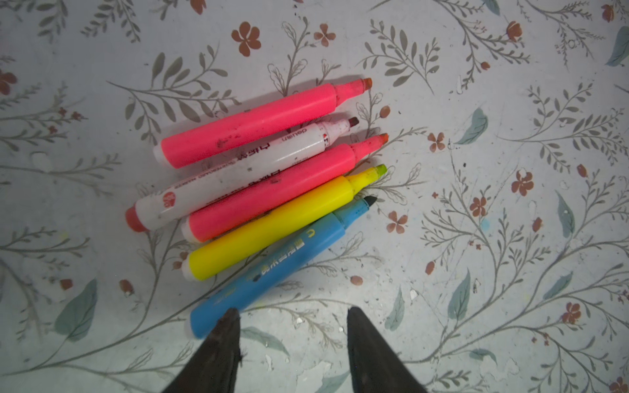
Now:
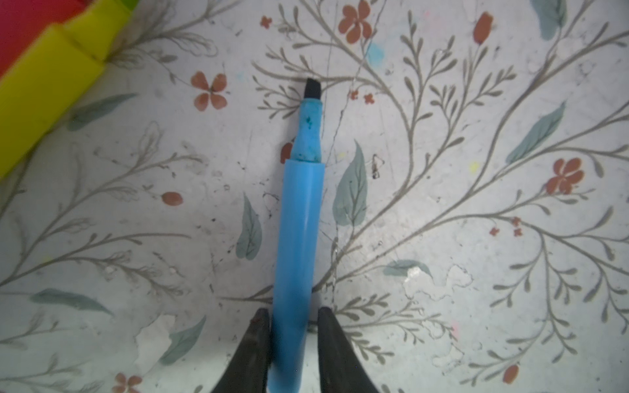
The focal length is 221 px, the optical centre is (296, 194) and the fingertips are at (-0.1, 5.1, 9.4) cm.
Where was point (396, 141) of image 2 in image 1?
[488, 273]
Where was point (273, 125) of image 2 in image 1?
[426, 249]
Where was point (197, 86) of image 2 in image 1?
[390, 219]
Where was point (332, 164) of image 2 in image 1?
[452, 279]
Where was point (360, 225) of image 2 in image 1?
[461, 320]
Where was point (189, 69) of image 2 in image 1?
[389, 208]
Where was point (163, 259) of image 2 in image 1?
[337, 320]
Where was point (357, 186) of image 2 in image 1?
[464, 295]
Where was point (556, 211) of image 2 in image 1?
[566, 333]
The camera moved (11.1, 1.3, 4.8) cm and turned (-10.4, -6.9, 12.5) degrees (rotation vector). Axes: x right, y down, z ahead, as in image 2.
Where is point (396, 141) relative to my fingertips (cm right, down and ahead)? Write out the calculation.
Same point in image 1: (488, 273)
Lens distortion: small
With the camera's turn undone = (488, 273) rotated by (10.4, 6.9, -12.5) degrees = (543, 188)
Disparity in x = 543 - 396 = 147 px
Pixels from centre = 543 - 296 = 247 px
Depth = (focal length × move right - pixels from centre × move ahead) / disparity = (221 × 11.1 - 247 × 4.8) / 147 = (2453.1 - 1185.6) / 147 = 1267.5 / 147 = 8.6 cm
Right of the camera ≈ 3.9 cm
Down from the camera ≈ -1.9 cm
From the fingertips = (right, down, depth) - fingertips = (3.9, -1.9, 8.6) - (-0.1, 5.1, 9.4) = (4.0, -7.0, -0.8) cm
Would the fingertips close on that exact spot? no
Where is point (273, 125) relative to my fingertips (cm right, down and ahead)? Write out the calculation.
Same point in image 1: (426, 249)
Lens distortion: small
With the camera's turn undone = (426, 249) rotated by (10.4, 6.9, -12.5) degrees = (467, 177)
Disparity in x = 467 - 273 = 194 px
Pixels from centre = 467 - 296 = 171 px
Depth = (focal length × move right - pixels from centre × move ahead) / disparity = (221 × 11.1 - 171 × 4.8) / 194 = (2453.1 - 820.8) / 194 = 1632.3 / 194 = 8.4 cm
Right of the camera ≈ -0.9 cm
Down from the camera ≈ -2.4 cm
From the fingertips = (right, down, depth) - fingertips = (-0.9, -2.4, 8.4) - (-0.1, 5.1, 9.4) = (-0.8, -7.5, -1.0) cm
Would the fingertips close on that exact spot? no
